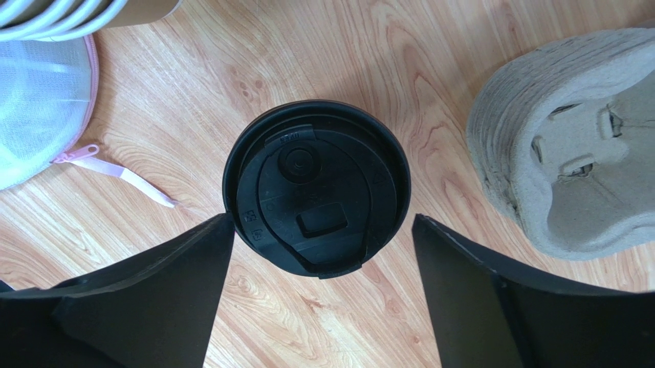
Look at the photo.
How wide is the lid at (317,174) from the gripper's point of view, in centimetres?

8.2 cm.

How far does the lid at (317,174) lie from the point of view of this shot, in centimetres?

14.1 cm.

